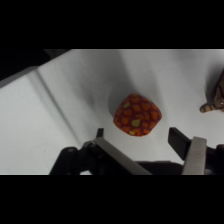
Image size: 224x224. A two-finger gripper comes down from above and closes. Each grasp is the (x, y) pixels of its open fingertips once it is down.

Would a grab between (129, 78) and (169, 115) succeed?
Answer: No

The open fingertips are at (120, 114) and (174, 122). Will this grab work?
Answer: No

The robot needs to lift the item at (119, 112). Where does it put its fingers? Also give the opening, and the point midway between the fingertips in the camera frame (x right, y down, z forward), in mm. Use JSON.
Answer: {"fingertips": [[116, 135], [157, 93]], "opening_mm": 90, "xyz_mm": [36, 3, 188]}

